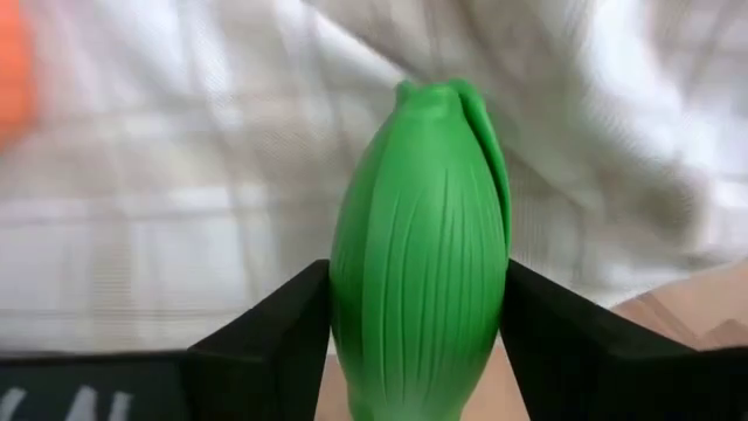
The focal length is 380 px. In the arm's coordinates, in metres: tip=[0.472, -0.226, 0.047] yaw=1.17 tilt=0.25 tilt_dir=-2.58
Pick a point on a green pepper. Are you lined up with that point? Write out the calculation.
Green pepper: pixel (421, 246)
Spot straight below the gripper: (419, 277)
Gap right in the image ≈ 0.003 m
Gap up in the image ≈ 0.019 m
Image right, in the arm's axes = (cos(yaw), sin(yaw)) = (cos(1.17), sin(1.17)) = (0.390, 0.921)
Image up, in the arm's axes = (-sin(yaw), cos(yaw)) = (-0.921, 0.390)
Move = gap right × image right + gap up × image up = 0.003 × (0.390, 0.921) + 0.019 × (-0.921, 0.390) = (-0.016, 0.010) m
New position = tip + move = (0.472, -0.226) + (-0.016, 0.010) = (0.456, -0.216) m
Length of the move = √((-0.016)² + 0.010²) = 0.019 m
Lined up (within 0.02 m)? 0.019 < 0.02, so yes
